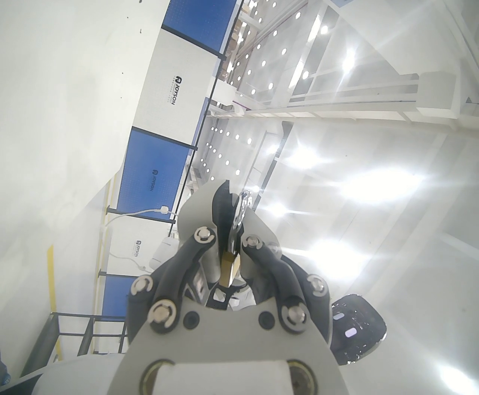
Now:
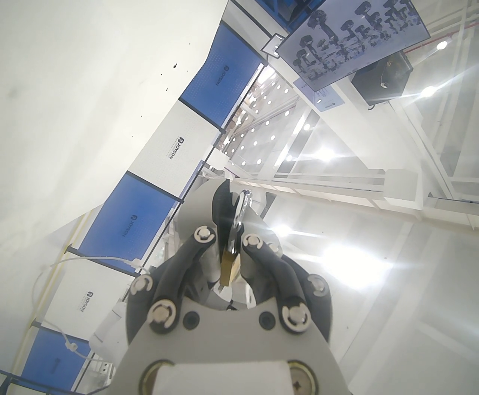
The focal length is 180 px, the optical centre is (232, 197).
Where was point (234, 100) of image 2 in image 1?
[229, 12]
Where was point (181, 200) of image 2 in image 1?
[194, 147]
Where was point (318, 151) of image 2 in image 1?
[339, 60]
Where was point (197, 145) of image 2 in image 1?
[197, 81]
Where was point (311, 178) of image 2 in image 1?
[332, 96]
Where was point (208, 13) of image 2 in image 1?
out of view
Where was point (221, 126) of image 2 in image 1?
[220, 51]
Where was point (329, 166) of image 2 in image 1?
[354, 77]
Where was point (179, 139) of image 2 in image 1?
[176, 78]
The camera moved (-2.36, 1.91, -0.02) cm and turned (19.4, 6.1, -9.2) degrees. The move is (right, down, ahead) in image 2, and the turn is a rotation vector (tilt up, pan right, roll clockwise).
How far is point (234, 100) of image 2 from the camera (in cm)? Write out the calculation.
Same point in image 1: (229, 12)
Lens distortion: too large to triangulate
Depth by eye ≈ 290.9 cm
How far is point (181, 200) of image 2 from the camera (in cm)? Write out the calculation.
Same point in image 1: (194, 147)
Lens distortion: small
Without the rotation = (194, 147) rotated by (-19.4, -6.1, 9.2) degrees = (179, 202)
Disparity in x = 179 − 181 = -2 px, too small to triangulate
Depth by eye ≈ 307.2 cm
